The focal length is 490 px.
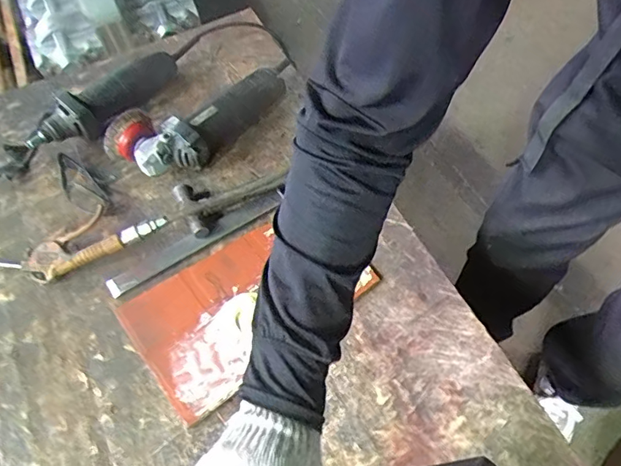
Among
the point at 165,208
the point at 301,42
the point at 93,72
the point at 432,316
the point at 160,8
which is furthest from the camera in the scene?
the point at 301,42

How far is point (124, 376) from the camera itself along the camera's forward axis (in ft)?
1.96

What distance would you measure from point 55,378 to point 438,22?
588 millimetres

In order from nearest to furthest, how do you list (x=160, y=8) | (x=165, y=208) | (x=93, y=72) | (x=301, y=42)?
(x=165, y=208) < (x=93, y=72) < (x=160, y=8) < (x=301, y=42)

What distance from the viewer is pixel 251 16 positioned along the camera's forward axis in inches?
36.23

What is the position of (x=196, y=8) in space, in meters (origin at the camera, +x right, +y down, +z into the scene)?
(-0.295, -0.580, 1.265)

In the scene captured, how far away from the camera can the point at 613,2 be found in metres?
0.52

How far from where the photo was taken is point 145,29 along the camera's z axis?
1.38 m

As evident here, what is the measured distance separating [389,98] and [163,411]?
1.478 ft

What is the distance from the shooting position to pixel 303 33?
61.29 inches

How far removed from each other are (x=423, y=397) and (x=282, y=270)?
12.64 inches

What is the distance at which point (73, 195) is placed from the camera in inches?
29.35

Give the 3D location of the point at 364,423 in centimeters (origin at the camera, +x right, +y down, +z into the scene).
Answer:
(6.2, 21.9, 55.9)

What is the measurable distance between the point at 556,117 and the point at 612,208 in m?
0.15

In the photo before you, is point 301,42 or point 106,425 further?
point 301,42

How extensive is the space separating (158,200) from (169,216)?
66 millimetres

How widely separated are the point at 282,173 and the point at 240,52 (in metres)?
0.29

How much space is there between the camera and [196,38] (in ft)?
2.86

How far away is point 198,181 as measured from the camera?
28.94 inches

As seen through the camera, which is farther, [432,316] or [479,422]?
[432,316]

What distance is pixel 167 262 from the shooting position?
672 millimetres

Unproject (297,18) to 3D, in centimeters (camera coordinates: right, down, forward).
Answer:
(-4.3, -69.1, 157.0)

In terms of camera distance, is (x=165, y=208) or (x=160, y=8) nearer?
(x=165, y=208)
